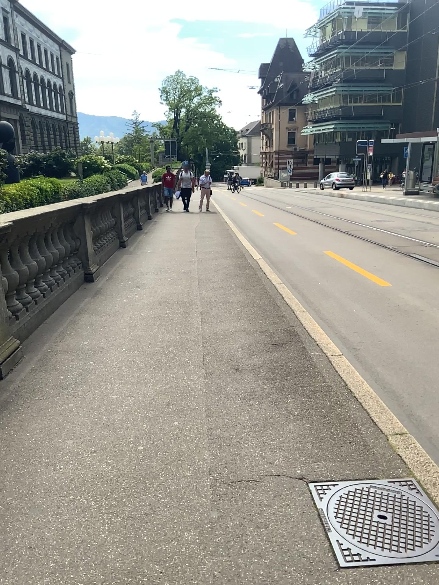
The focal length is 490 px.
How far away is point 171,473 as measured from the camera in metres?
2.38

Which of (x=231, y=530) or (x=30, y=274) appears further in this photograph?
(x=30, y=274)

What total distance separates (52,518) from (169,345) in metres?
2.13

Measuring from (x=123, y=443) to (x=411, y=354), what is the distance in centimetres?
271

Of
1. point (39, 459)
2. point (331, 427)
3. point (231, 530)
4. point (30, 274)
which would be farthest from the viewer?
point (30, 274)

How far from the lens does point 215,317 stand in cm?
481

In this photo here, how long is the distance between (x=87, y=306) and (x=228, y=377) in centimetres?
204

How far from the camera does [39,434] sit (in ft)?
8.88

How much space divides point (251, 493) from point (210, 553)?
1.30 ft

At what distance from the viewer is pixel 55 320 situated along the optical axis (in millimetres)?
4461

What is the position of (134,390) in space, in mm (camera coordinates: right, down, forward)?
(-561, 702, 3262)

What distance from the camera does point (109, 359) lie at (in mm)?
3785

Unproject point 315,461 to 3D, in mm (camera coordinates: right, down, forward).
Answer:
(494, 895, 2480)

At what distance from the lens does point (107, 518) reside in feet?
6.74

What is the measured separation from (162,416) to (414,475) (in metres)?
1.41

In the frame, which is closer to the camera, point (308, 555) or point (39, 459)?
point (308, 555)

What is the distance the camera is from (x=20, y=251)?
4.27 meters

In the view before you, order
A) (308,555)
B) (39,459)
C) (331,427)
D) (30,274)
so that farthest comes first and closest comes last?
(30,274) > (331,427) > (39,459) > (308,555)

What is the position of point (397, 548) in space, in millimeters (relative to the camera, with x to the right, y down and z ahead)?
(708, 1036, 1920)

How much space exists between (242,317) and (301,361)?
1.13 m

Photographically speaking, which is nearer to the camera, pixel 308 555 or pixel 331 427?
pixel 308 555

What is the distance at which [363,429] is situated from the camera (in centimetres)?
282

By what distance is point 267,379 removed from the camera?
11.4 feet
